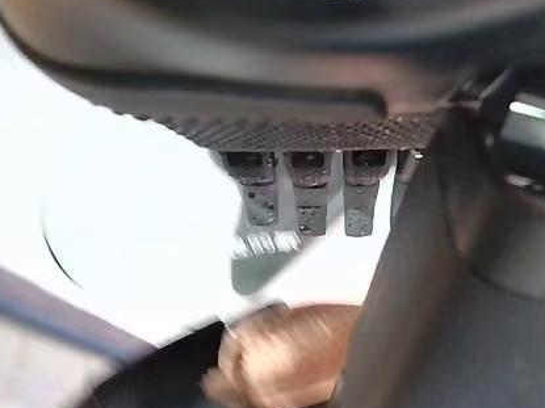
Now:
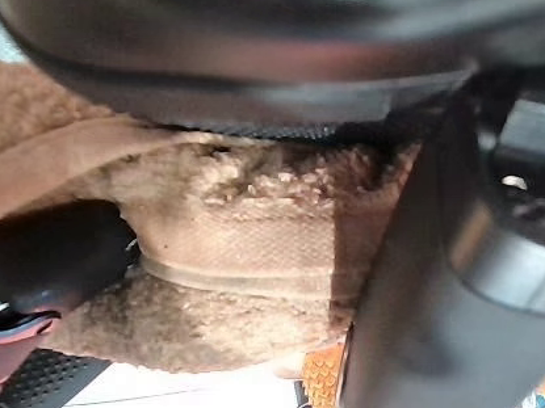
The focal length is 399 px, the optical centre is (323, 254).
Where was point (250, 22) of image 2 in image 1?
on the gripper
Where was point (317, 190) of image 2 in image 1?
moved
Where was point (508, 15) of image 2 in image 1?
on the gripper
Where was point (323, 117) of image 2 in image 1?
on the gripper
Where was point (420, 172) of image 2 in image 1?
on the gripper
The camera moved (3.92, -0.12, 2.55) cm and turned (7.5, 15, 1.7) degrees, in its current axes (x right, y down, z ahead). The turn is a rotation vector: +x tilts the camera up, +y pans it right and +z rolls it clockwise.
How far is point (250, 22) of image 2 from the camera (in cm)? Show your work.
In image 1: it moves with the camera, so can't triangulate
Estimated depth ≈ 4.8 cm
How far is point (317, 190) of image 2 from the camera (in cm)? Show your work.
In image 1: it moved, so can't triangulate
Estimated depth ≈ 7.4 cm
